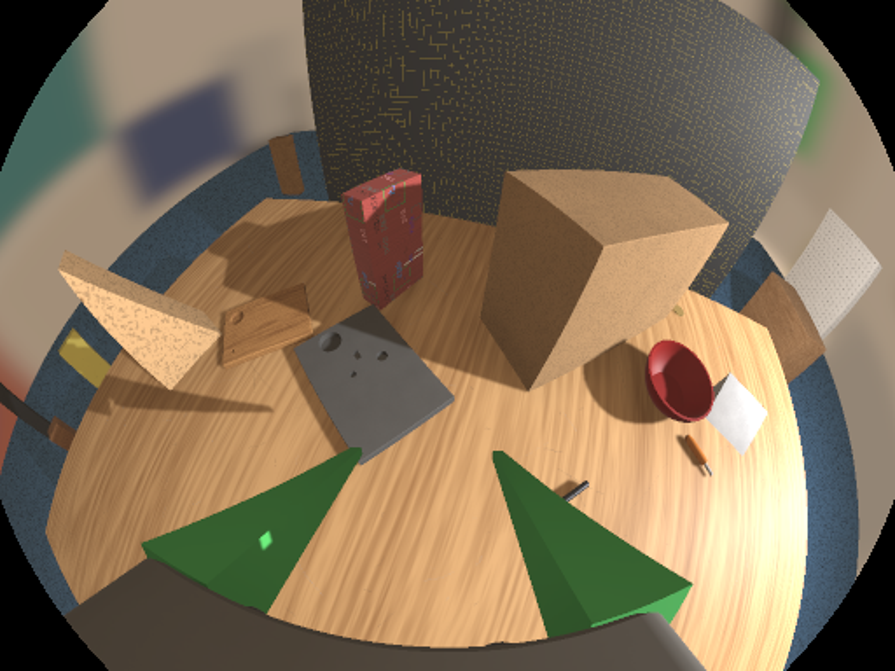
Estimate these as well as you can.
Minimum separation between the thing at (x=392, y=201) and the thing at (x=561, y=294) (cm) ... 8.8 centimeters
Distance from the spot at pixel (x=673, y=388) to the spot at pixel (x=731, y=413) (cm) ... 9.4 centimeters
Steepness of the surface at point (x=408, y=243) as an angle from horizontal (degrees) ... 90 deg
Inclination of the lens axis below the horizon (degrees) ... 53 deg
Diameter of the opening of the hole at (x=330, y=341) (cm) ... 2.4 centimeters
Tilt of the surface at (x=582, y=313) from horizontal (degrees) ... 90 deg
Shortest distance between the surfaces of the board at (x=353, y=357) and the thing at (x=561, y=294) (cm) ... 6.5 centimeters
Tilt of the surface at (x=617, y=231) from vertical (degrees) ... 90 deg
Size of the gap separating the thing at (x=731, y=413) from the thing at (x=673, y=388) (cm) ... 2.8 centimeters
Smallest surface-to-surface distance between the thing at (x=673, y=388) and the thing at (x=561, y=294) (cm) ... 2.9 centimeters
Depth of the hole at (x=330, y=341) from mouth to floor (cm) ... 0.7 centimeters
